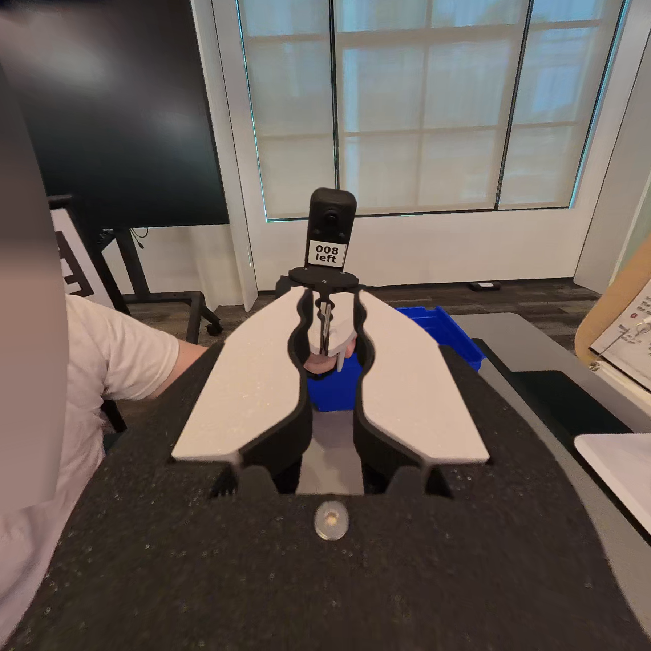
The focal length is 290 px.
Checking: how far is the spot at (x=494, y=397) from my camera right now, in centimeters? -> I'd say 7.6 centimeters.
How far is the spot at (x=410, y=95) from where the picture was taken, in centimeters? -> Maybe 243.4 centimeters.
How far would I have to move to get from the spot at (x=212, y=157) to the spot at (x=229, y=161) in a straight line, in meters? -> Just about 1.130 meters.
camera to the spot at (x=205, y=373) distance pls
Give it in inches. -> It's about 3.3 inches away.
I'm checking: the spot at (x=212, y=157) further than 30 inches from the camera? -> Yes.
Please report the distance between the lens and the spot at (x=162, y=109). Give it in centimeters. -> Its depth is about 136.3 centimeters.
